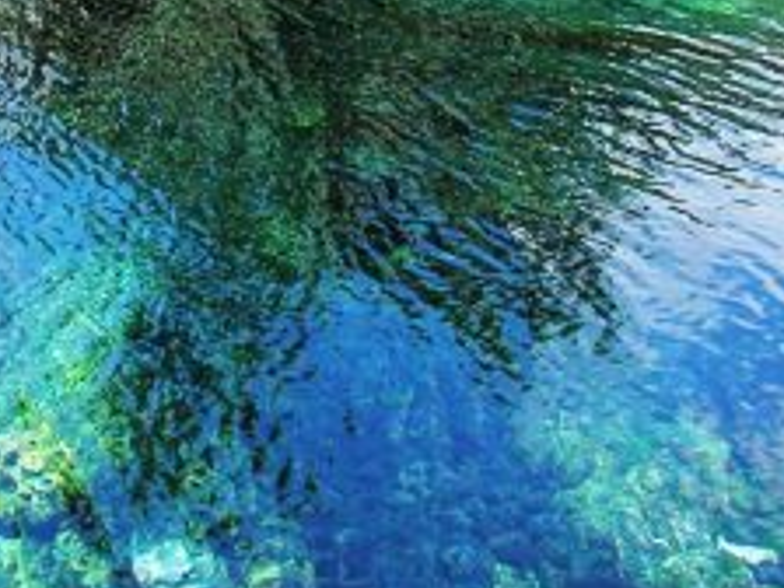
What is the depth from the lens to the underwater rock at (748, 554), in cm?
723.8
